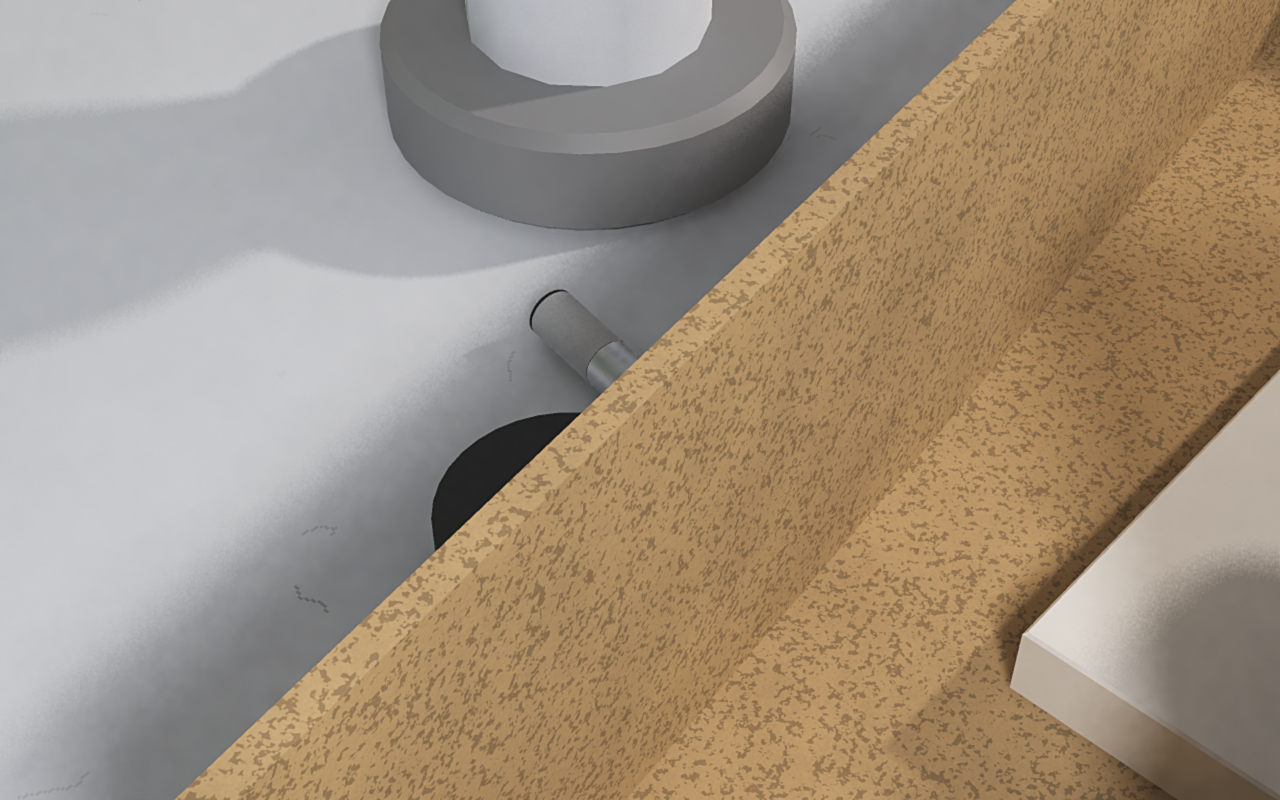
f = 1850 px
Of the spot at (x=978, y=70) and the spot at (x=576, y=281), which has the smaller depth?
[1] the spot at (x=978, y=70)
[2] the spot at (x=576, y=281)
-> [1] the spot at (x=978, y=70)
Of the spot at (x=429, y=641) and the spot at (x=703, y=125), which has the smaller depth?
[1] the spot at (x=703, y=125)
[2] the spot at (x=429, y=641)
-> [2] the spot at (x=429, y=641)
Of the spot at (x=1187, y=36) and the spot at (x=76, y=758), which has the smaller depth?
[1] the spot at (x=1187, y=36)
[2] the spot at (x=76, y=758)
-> [2] the spot at (x=76, y=758)
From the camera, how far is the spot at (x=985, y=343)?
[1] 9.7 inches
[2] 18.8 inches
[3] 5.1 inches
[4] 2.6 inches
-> [2] 18.8 inches
